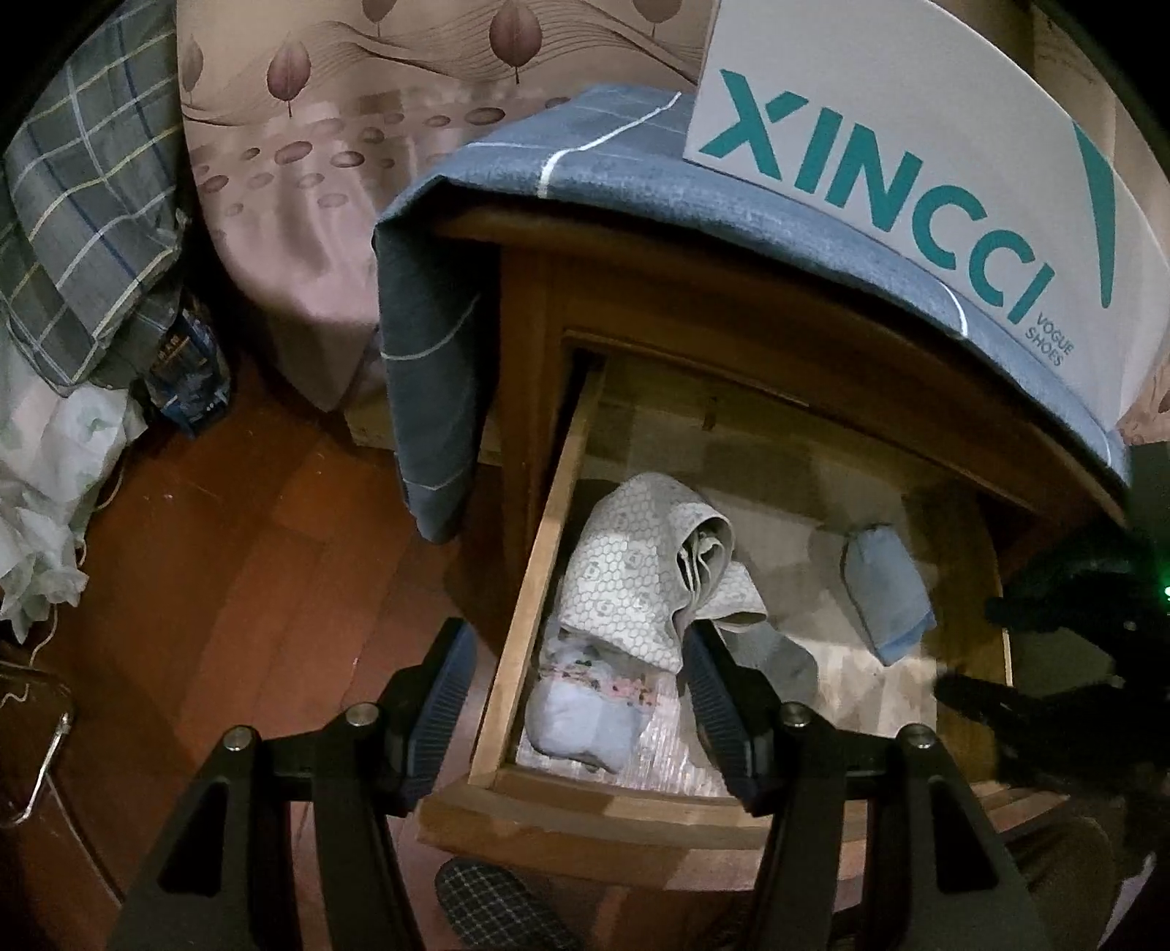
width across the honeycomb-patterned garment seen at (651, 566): 0.096 m
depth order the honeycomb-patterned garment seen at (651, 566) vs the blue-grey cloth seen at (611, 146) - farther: the honeycomb-patterned garment
